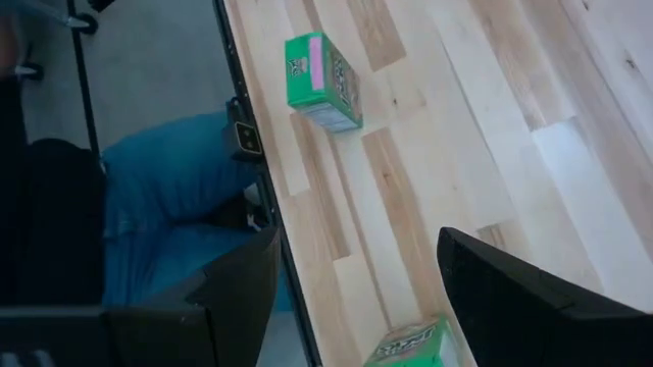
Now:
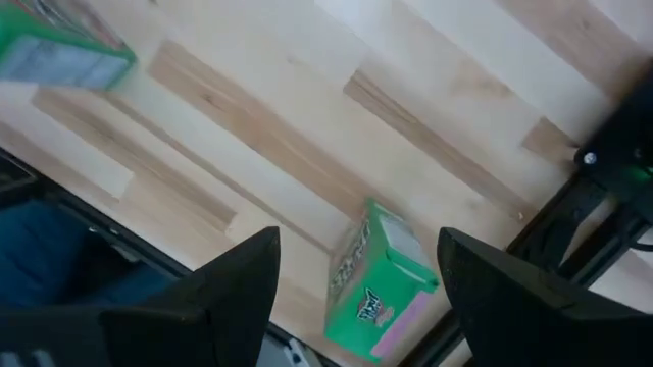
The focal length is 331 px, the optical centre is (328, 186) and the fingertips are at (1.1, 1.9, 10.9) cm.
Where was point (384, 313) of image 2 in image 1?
out of view
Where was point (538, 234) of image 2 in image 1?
out of view
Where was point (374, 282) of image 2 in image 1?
out of view
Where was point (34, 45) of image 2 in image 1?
[326, 106]
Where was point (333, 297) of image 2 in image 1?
[376, 357]
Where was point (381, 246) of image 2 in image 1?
[432, 350]
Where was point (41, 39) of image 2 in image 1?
[331, 105]
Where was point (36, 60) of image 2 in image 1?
[320, 111]
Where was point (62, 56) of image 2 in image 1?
[332, 114]
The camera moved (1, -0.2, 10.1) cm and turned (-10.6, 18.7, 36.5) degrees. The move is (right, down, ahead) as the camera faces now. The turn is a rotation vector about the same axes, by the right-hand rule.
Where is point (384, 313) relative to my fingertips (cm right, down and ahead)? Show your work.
Same point in image 1: out of view, so can't triangulate
Depth by eye: about 20.0 cm
Right of the camera = (x - centre x) * depth / focal length = (384 - 328) * 20.0 / 331 = 3.4 cm
Down from the camera = (y - centre y) * depth / focal length = (313 - 186) * 20.0 / 331 = 7.7 cm
Offset = (right, down, depth) - fingertips = (3.4, 7.7, 20.0) - (1.1, 1.9, 10.9) = (2.3, 5.8, 9.1) cm
Between the fingers? no
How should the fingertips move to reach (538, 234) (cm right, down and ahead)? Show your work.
Same point in image 1: out of view, so can't triangulate
Depth by eye: about 30.0 cm
Right of the camera: about 19.2 cm
Down from the camera: about 4.4 cm
Offset = (right, down, depth) - fingertips = (19.2, 4.4, 30.0) - (1.1, 1.9, 10.9) = (18.1, 2.5, 19.1) cm
Between the fingers? no
